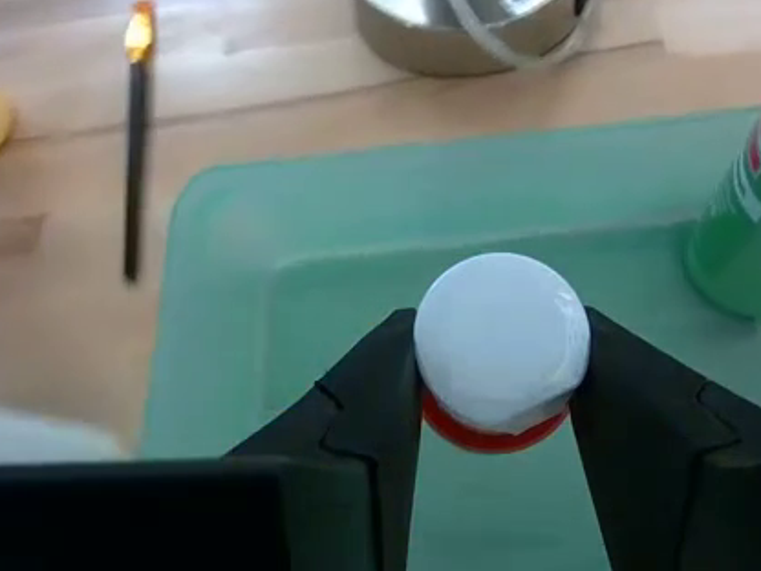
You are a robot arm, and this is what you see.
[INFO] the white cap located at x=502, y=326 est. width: 2.7 cm
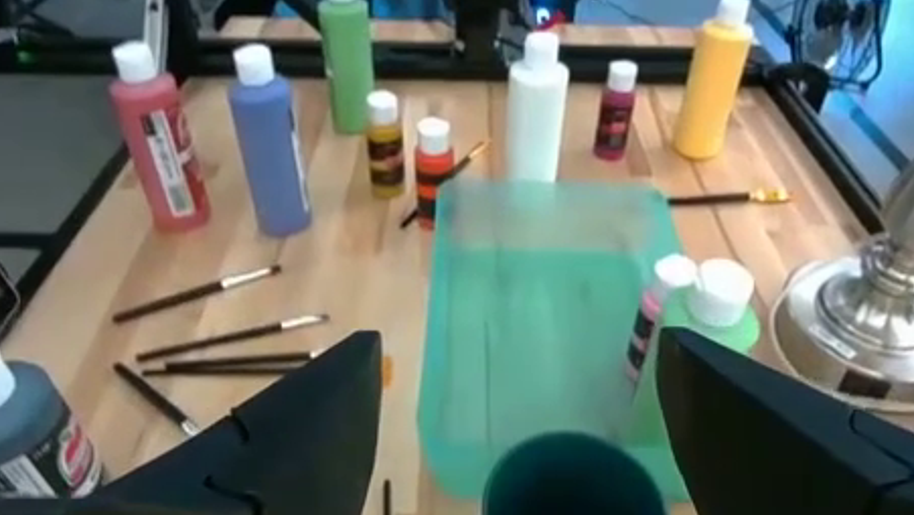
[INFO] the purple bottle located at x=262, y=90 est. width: 4.4 cm
